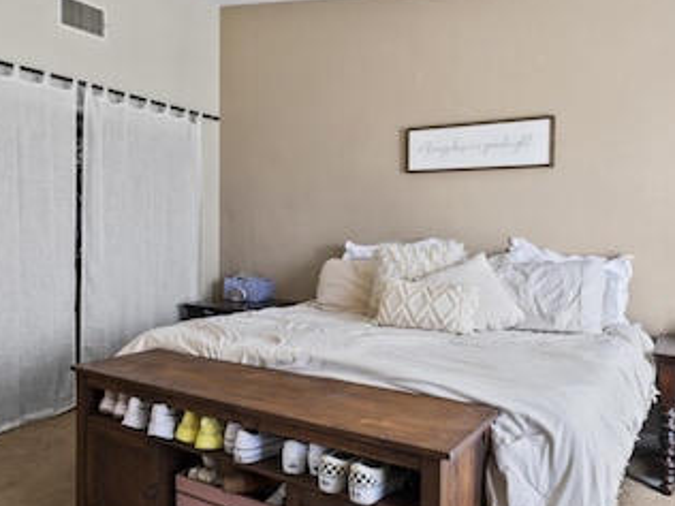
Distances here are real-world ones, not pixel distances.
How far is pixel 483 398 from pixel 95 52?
124 inches

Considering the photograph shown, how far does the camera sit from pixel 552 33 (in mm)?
3734

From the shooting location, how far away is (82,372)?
2.12 metres

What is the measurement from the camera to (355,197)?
4.23 metres

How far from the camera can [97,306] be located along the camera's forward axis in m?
3.69

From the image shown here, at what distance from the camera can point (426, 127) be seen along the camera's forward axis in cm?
403

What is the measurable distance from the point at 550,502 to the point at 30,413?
2794mm

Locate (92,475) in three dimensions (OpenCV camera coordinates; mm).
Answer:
(-894, 805, 2156)

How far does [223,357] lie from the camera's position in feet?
7.77

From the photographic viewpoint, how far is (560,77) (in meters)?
3.72

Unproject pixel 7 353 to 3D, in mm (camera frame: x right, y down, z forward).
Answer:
(-1803, 547, 3159)

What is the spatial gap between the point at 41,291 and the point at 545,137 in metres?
3.05

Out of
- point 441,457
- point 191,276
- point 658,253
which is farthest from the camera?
point 191,276

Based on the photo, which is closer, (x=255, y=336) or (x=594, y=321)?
(x=255, y=336)

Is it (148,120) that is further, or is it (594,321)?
(148,120)

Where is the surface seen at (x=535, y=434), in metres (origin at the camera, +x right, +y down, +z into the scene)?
(0.53, 0.50, 1.81)

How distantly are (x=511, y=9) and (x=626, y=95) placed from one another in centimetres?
83

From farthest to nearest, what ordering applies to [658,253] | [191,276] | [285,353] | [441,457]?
[191,276]
[658,253]
[285,353]
[441,457]

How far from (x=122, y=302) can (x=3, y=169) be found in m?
1.17

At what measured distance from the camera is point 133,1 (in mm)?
3910

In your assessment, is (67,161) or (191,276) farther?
(191,276)

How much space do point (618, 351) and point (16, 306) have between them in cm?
296

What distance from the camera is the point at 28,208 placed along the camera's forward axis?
3237 mm
